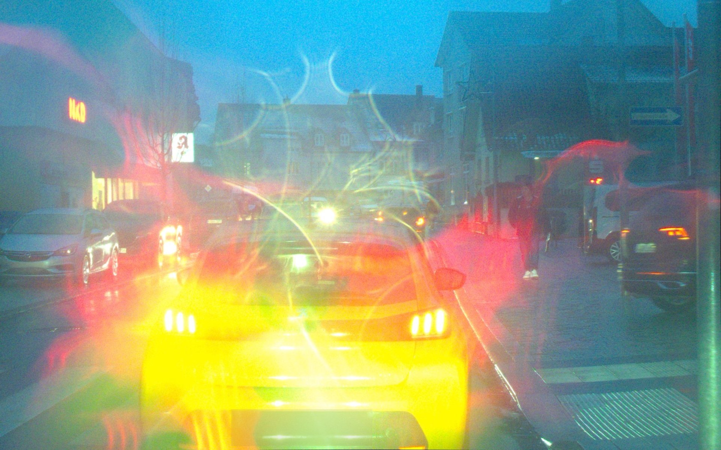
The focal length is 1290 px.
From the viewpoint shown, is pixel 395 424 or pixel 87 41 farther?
pixel 87 41

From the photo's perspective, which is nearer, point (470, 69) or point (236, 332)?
point (236, 332)

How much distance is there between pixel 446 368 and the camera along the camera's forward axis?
20.1ft

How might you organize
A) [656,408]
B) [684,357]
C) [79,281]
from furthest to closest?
[79,281], [684,357], [656,408]

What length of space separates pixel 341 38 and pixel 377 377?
5.18ft

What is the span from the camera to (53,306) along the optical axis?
2367cm

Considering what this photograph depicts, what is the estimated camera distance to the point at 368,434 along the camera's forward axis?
597 centimetres

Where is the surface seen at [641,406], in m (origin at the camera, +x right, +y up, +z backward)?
(2.08, -1.36, -9.44)

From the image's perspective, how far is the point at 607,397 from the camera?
9899 millimetres

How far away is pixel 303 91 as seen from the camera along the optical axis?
599cm

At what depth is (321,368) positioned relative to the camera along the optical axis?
6014 mm

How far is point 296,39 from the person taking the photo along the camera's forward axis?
604 centimetres

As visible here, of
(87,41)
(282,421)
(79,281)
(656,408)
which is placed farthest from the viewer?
(87,41)

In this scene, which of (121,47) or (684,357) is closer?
(684,357)

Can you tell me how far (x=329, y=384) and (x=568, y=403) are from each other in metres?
4.13

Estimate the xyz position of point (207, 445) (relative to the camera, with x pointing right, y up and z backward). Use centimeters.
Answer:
(-71, -105, -603)

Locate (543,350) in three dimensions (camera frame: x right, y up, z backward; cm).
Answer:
(192, -133, -1326)

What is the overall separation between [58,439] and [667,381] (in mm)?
4928

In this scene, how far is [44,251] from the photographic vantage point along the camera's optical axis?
23.7 m

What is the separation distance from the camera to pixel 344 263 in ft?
20.5

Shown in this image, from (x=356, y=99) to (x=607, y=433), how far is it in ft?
11.4

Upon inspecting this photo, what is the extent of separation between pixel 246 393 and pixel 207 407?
0.20 metres

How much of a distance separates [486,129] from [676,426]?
59.4 meters
